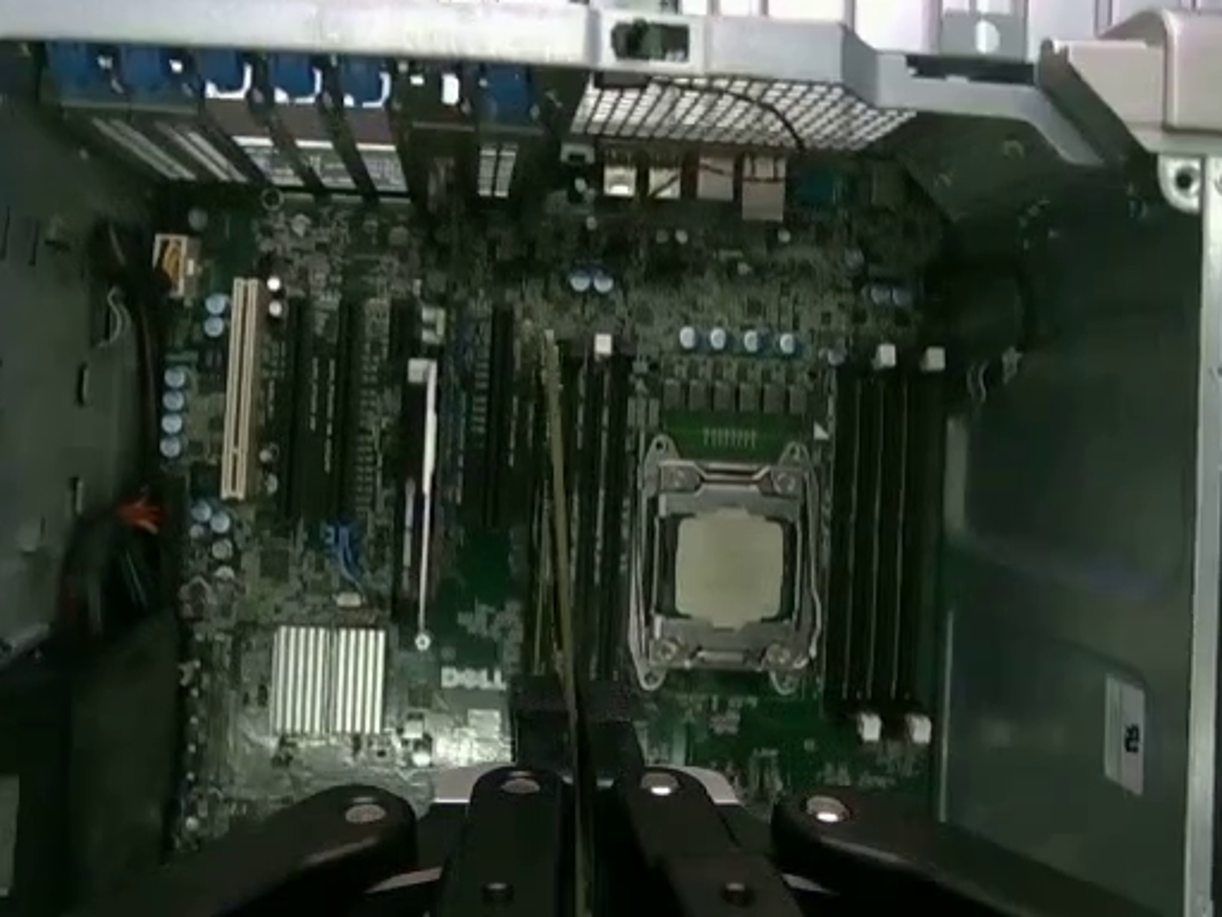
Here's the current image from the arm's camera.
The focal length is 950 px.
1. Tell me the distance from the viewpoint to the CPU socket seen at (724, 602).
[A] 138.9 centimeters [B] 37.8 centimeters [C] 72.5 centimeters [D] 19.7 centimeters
B
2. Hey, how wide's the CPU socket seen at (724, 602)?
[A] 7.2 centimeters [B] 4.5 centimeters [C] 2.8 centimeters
A
